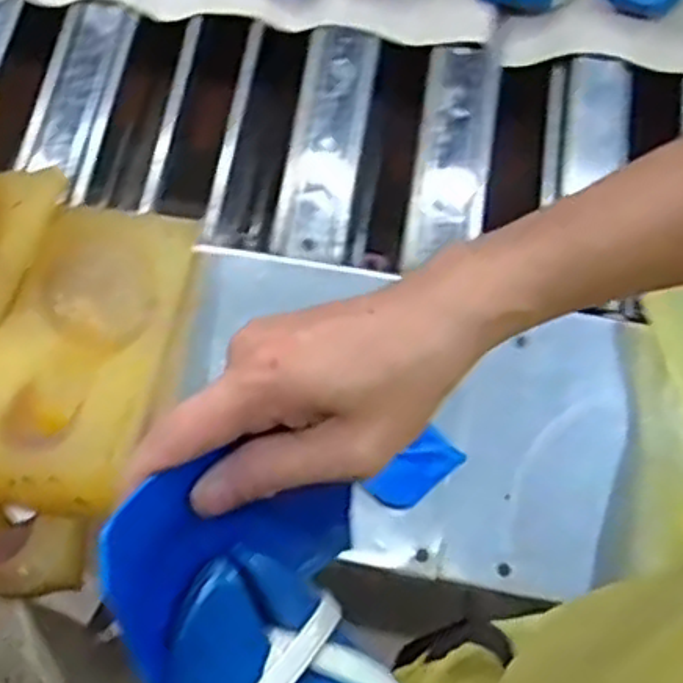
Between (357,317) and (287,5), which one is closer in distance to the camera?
(357,317)

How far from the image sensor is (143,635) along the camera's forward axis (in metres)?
0.335

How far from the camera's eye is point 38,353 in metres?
0.659

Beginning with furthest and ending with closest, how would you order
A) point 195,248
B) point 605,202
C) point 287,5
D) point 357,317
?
point 287,5, point 195,248, point 605,202, point 357,317

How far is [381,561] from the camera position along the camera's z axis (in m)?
0.742

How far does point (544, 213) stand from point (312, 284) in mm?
395

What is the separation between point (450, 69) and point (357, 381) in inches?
24.92

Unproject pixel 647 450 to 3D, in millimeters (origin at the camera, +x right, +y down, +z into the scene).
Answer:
(247, 87, 776)

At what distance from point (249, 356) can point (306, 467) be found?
0.157 feet

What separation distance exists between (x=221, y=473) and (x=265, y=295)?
0.433m

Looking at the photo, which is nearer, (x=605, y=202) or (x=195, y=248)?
(x=605, y=202)

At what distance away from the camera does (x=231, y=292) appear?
30.22 inches

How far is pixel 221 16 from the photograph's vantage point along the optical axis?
0.922 meters

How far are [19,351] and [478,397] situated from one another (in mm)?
385

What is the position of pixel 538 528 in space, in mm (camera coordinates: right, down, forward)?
(149, 144, 729)

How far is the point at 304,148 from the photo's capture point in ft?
2.843

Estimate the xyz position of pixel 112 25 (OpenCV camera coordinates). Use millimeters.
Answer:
(-236, -324, 879)

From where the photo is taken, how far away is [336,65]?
0.895 metres

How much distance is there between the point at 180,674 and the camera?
0.346 meters

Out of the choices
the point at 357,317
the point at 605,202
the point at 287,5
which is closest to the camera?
the point at 357,317

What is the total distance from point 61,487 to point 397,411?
12.97 inches

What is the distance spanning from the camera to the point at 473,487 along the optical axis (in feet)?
2.538
